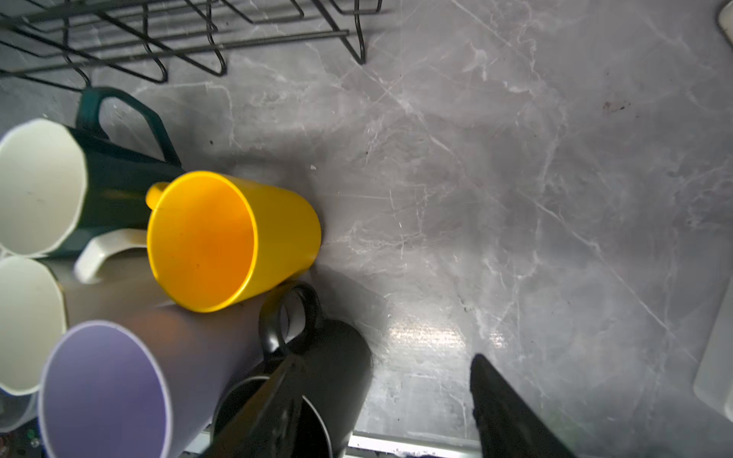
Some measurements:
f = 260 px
Operator: A puck slides from the yellow mug at pixel (233, 231) horizontally toward the right border of the image. Will it go over the image's central vertical line?
Robot: Yes
Operator: Zoomed in at the top of this image and scrolling down, which of the black mug at pixel (332, 347) or the yellow mug at pixel (233, 231) comes into view first?
Robot: The yellow mug
Operator: To approach the yellow mug at pixel (233, 231) from its side facing away from the gripper, should you come in from the right or left, in the camera's view?
Robot: Left
